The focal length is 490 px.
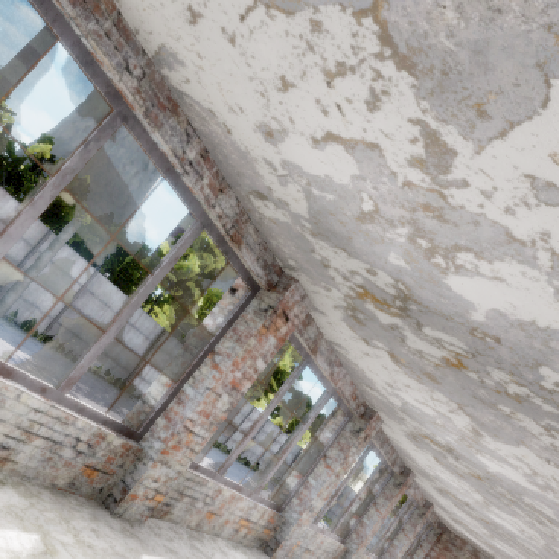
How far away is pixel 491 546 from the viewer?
1486 centimetres

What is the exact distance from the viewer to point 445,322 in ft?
13.1

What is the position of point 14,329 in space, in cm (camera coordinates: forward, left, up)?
(1694, 987, -189)

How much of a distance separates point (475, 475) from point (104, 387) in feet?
53.1

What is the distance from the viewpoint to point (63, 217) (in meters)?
21.1

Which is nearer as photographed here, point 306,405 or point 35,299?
point 35,299

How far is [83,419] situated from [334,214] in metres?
2.86

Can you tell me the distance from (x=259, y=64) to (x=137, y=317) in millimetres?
22058

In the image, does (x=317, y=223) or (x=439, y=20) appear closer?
(x=439, y=20)

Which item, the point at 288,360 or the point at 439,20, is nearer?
the point at 439,20

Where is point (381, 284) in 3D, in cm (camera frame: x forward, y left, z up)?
(418, -82, -6)

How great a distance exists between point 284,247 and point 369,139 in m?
2.31

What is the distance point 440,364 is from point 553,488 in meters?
2.42

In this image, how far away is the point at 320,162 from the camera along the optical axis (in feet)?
10.6

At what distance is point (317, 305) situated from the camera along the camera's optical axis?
587 centimetres

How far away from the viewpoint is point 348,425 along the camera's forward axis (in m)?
9.00

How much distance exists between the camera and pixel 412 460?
11.1 m

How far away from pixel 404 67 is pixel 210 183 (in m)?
2.43

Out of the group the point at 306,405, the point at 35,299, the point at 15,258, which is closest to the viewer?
the point at 15,258

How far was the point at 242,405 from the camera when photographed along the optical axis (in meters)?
32.8

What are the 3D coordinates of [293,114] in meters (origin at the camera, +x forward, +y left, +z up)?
(2.98, -0.06, 0.95)

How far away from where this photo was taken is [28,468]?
395 centimetres

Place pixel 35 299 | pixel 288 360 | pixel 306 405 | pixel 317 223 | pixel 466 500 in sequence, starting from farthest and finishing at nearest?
pixel 306 405 > pixel 288 360 > pixel 35 299 > pixel 466 500 > pixel 317 223
